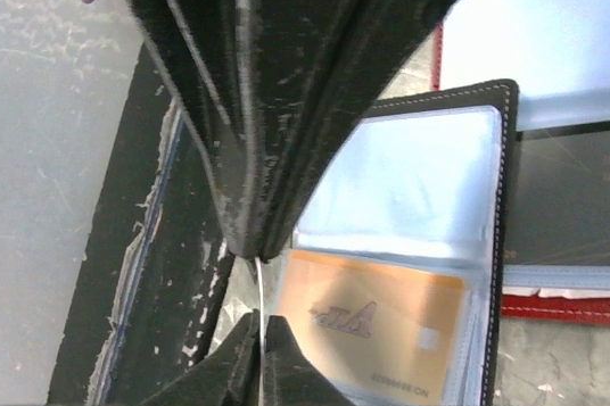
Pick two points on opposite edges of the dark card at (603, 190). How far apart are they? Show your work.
Real span: about 5.3 cm
Edge pixels: (603, 122), (603, 265)
Span in the image = 265 - 122 = 143 px
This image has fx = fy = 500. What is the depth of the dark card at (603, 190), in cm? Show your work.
Depth = focal length * real span / span in the image = 500 * 5.3 / 143 = 18.5 cm
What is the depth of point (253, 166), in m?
0.10
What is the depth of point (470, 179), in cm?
19.9
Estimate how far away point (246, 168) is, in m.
0.11
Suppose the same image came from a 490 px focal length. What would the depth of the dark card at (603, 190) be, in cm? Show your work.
Depth = focal length * real span / span in the image = 490 * 5.3 / 143 = 18.2 cm
